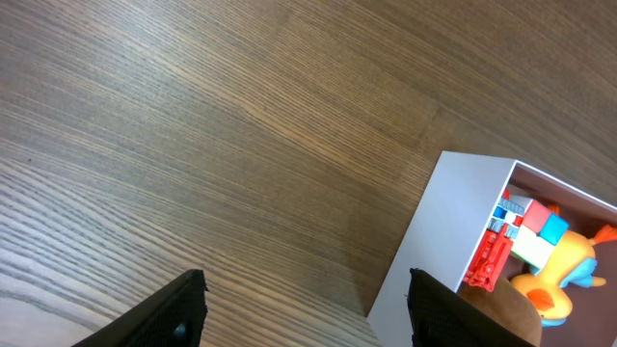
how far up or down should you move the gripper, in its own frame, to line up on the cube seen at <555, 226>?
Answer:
9.5 centimeters down.
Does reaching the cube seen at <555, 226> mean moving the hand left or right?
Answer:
Right.
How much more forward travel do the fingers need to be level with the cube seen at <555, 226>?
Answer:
16.2 centimeters.
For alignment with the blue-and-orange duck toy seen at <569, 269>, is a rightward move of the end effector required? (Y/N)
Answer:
Y.
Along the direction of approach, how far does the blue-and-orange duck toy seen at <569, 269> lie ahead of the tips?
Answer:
15.9 centimeters.
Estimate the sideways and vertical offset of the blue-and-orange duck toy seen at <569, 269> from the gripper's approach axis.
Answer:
25.2 centimeters to the right, 14.2 centimeters down.
